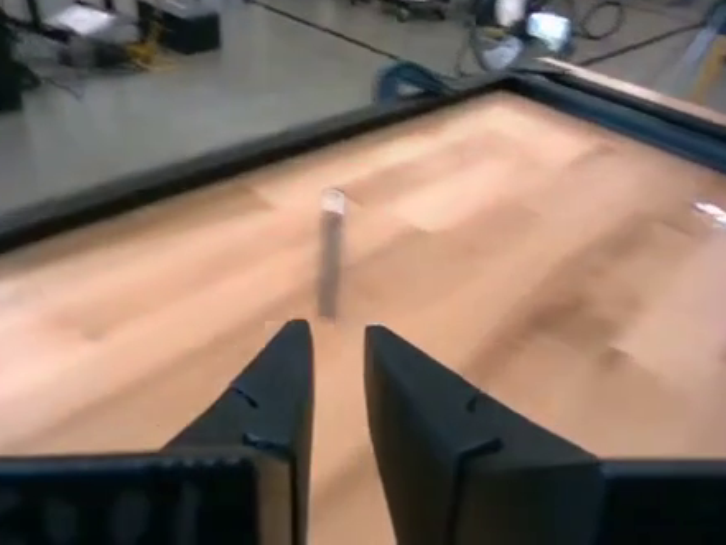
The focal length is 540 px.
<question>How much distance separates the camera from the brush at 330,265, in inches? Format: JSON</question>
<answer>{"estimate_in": 13.3}</answer>
